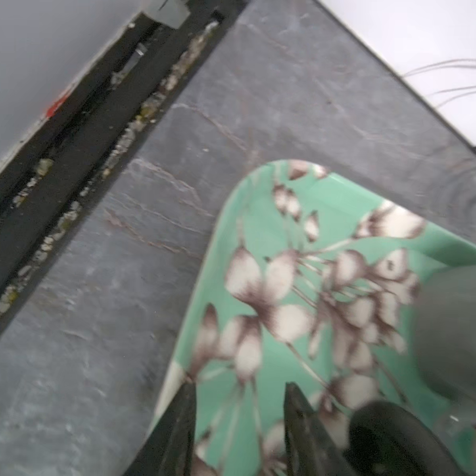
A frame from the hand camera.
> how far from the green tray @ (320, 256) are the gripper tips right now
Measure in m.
0.087
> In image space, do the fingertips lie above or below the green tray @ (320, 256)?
below
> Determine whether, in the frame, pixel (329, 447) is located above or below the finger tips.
below
